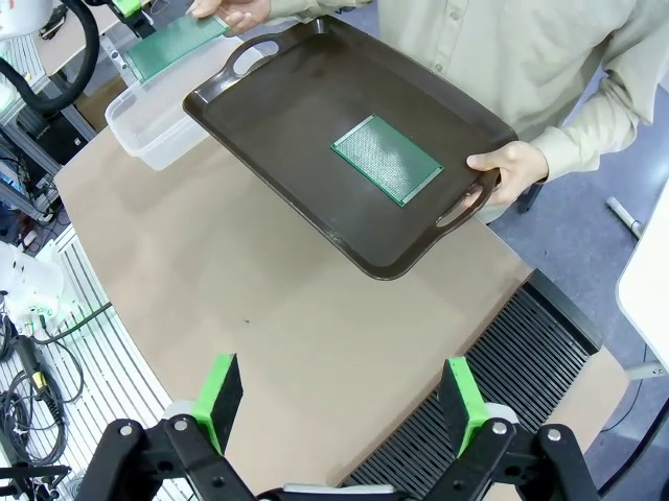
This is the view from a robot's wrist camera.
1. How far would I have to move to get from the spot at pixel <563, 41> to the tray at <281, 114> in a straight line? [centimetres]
Straight line: 39.6cm.
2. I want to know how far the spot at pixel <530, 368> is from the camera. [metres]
Close to 0.523m.
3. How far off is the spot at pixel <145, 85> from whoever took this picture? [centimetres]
67.6cm.
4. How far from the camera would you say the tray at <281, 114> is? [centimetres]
Around 48.6cm.
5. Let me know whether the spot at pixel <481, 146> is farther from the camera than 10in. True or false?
true
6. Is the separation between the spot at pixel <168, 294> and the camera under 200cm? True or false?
true
